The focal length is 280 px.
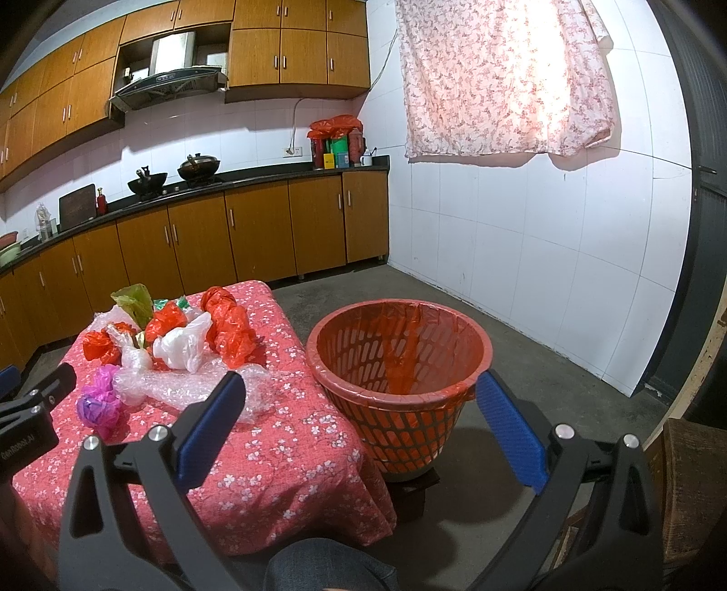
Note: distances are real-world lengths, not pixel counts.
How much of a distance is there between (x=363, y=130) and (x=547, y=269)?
183.5 cm

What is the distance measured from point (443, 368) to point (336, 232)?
5.146 ft

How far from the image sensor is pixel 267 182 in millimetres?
1566

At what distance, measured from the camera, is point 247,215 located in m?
1.586

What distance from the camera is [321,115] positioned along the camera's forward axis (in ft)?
6.684

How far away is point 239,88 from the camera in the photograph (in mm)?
1402

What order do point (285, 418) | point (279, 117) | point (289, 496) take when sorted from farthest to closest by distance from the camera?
point (279, 117) → point (285, 418) → point (289, 496)

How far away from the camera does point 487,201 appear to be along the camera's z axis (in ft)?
4.067

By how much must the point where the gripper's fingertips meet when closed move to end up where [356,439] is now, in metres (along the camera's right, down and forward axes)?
(-0.008, 0.109, 0.130)

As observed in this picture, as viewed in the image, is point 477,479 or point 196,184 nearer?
point 477,479

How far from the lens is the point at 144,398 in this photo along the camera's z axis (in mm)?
269

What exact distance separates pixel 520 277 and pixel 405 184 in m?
1.018

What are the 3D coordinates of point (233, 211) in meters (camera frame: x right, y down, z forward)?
(-0.798, -0.526, 1.533)

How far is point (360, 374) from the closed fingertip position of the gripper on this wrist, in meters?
0.433

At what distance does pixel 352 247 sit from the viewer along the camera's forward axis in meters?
2.022

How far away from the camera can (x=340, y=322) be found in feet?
1.607

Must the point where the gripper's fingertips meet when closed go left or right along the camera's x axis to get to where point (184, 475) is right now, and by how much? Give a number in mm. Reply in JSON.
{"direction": "left", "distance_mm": 50}

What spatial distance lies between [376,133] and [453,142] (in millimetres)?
864

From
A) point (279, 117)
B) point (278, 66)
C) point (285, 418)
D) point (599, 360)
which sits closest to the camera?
point (285, 418)

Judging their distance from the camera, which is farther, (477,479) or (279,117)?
(279,117)

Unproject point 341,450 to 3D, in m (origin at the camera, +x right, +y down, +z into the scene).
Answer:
(-0.020, 0.148, 0.239)

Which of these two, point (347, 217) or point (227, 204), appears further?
point (347, 217)

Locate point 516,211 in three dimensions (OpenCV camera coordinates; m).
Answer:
(0.710, -0.393, 1.102)

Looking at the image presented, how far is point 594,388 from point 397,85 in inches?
82.63

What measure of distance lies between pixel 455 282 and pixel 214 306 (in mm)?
1462

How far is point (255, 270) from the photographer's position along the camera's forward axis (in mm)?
1747

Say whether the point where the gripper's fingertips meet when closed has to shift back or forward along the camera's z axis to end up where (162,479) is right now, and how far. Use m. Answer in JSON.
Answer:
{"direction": "back", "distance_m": 0.086}
